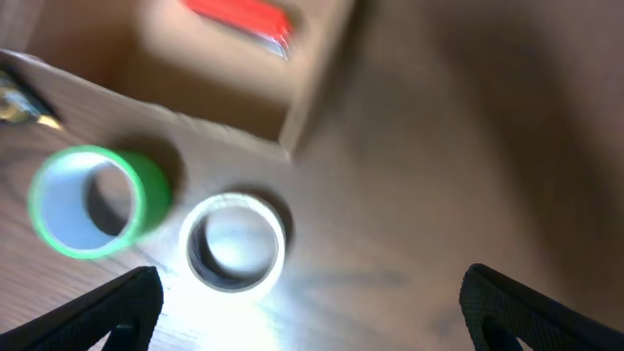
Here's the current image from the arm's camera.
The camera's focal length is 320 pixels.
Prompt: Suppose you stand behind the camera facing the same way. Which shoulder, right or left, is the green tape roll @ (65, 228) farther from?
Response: right

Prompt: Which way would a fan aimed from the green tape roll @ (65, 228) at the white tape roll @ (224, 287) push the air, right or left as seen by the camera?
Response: right

